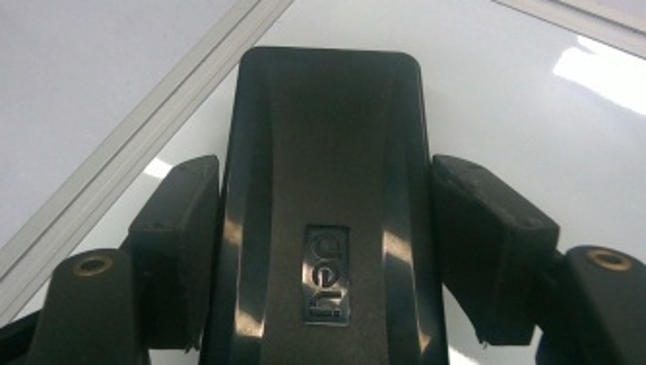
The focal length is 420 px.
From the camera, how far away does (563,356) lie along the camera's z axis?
6.5 cm

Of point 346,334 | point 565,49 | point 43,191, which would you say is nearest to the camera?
point 346,334

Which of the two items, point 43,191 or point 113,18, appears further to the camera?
point 113,18

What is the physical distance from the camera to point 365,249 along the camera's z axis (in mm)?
83

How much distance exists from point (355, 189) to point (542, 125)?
91mm

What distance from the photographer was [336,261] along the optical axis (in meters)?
0.08

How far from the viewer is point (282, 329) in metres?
0.07

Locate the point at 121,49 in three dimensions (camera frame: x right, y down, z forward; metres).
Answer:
(-0.082, -0.054, 0.167)

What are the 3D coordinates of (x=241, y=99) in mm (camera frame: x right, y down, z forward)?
(-19, -20, 99)

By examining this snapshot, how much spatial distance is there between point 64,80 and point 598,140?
0.19 m

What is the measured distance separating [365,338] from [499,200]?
0.03 metres

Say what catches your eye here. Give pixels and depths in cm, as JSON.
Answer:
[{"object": "black whiteboard eraser", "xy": [326, 241], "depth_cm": 8.3}]

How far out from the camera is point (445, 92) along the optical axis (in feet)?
0.50

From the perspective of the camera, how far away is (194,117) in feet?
0.46

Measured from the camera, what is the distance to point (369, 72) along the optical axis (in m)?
0.10

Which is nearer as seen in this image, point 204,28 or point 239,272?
point 239,272

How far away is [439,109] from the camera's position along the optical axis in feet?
0.49

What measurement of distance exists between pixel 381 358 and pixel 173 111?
0.352ft
